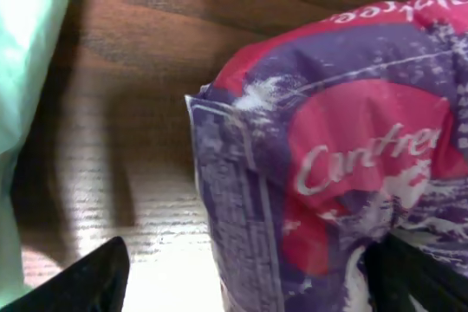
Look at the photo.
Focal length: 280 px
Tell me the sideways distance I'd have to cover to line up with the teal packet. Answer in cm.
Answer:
I'd say 5.8 cm left.
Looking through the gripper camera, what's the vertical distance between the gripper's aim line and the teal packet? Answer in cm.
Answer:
Shift 7.1 cm up to line up.
